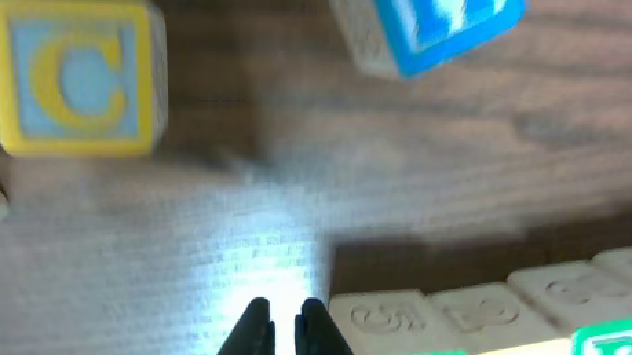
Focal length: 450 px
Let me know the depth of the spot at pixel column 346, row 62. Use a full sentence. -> The spot at pixel column 346, row 62 sits 122 millimetres from the camera.
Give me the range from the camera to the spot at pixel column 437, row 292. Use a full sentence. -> The camera's distance to the spot at pixel column 437, row 292 comes out to 150 millimetres.
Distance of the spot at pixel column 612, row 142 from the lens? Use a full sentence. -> The spot at pixel column 612, row 142 appears at a camera distance of 148 millimetres.
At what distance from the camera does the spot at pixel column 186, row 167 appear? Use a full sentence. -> The photo places the spot at pixel column 186, row 167 at a depth of 121 millimetres.
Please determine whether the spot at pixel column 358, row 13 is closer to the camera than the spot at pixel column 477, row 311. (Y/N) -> Y
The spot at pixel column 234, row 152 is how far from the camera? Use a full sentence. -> The spot at pixel column 234, row 152 has a depth from the camera of 123 millimetres.
